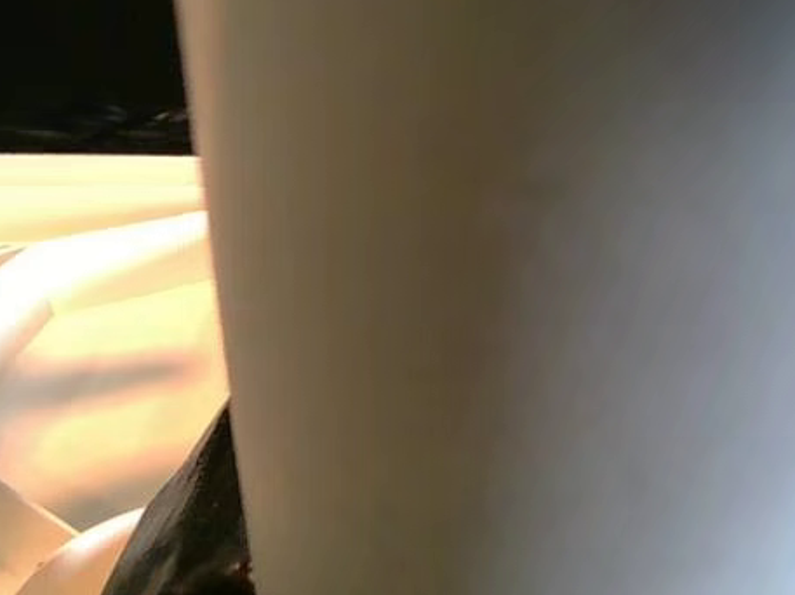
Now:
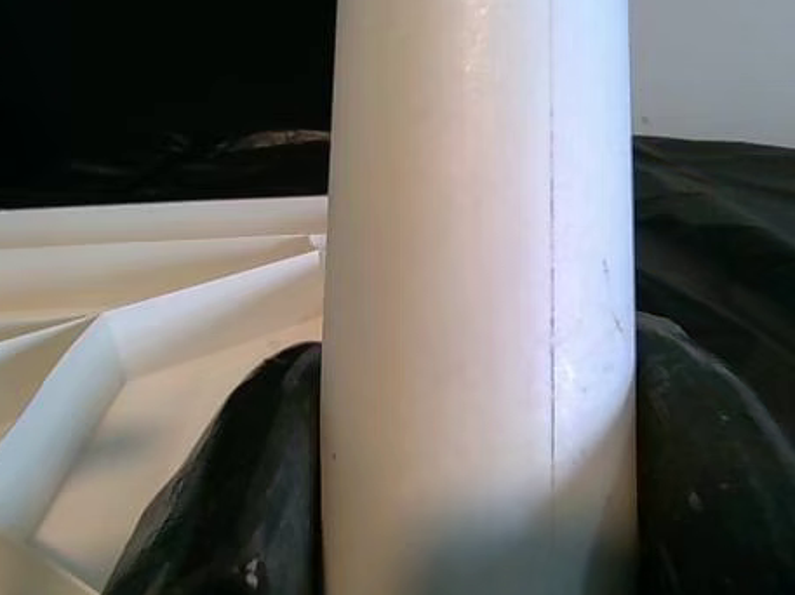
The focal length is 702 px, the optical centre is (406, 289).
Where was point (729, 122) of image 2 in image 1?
hidden
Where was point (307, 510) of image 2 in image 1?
on the gripper
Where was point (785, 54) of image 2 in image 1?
out of view
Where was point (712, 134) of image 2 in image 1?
hidden
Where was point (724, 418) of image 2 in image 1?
on the gripper
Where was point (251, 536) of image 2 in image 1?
on the gripper
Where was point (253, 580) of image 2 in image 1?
on the gripper
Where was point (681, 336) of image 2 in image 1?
on the gripper
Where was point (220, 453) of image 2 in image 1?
on the gripper
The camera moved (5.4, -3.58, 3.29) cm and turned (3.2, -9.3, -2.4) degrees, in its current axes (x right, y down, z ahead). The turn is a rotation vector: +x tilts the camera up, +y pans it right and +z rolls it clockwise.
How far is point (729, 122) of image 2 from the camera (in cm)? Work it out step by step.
Match in image 1: hidden, so can't triangulate
Depth ≈ 53.7 cm
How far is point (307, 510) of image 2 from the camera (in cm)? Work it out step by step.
Match in image 1: it moves with the camera, so can't triangulate
Depth ≈ 6.9 cm
